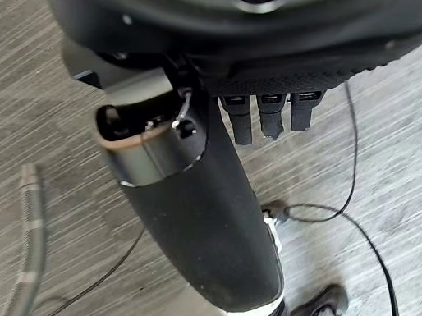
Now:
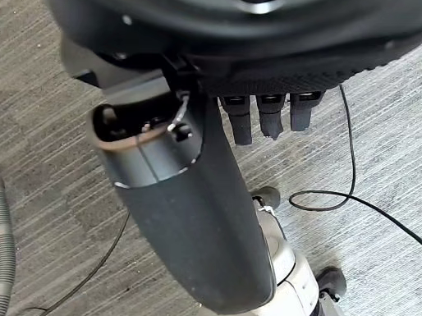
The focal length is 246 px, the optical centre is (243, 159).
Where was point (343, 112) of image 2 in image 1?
[354, 133]
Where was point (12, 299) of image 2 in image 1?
[39, 289]
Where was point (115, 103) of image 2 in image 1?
on the gripper
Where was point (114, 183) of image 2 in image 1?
on the gripper
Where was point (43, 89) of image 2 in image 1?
[84, 101]
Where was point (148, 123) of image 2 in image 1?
on the gripper
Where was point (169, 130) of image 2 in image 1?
moved
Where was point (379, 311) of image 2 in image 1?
out of view
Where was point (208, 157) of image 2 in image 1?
on the gripper
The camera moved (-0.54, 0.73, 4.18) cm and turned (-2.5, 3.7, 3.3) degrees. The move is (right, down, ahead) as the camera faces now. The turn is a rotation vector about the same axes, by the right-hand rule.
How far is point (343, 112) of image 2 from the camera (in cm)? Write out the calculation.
In image 1: (354, 133)
Lens distortion: small
With the camera's turn undone = (354, 133) rotated by (2.5, -3.7, -3.3) degrees = (334, 117)
Shift in x = 334 − 343 = -9 px, too small to triangulate
Depth ≈ 55.0 cm
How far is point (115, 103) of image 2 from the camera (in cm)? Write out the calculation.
In image 1: it moves with the camera, so can't triangulate
Depth ≈ 7.1 cm
